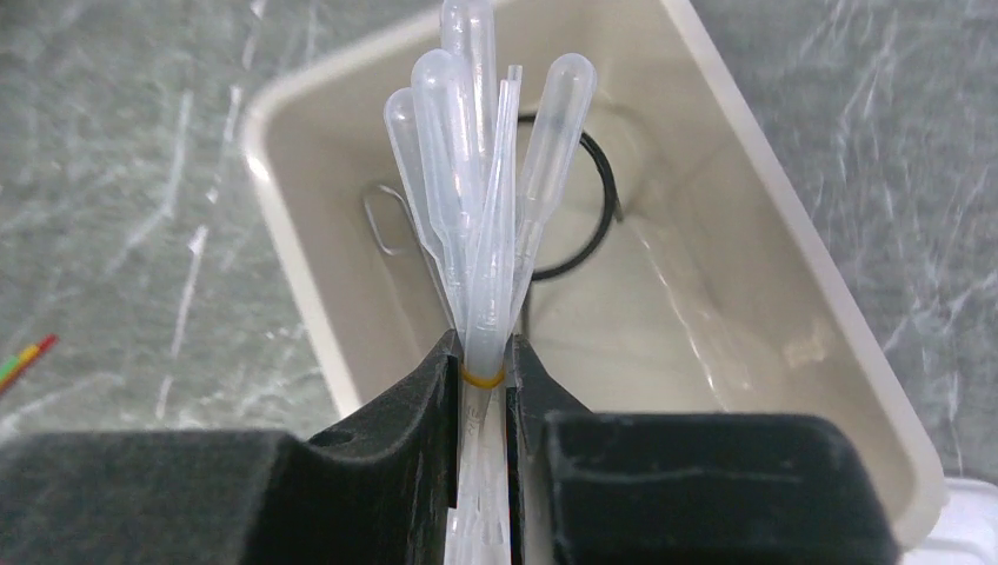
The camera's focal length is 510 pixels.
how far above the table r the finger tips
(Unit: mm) I'd estimate 211 millimeters.
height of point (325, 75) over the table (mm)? It's 146 millimeters up.
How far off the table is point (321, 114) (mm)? It's 129 millimeters up.
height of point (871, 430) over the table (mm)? Its height is 138 millimeters.
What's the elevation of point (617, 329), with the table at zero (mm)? Its height is 0 millimeters.
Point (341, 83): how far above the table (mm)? Its height is 140 millimeters.
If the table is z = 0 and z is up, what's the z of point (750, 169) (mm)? Its height is 142 millimeters.
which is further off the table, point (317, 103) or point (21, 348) Point (317, 103) is higher.
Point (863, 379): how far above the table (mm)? Its height is 145 millimeters.
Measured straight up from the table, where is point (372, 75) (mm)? Its height is 136 millimeters.
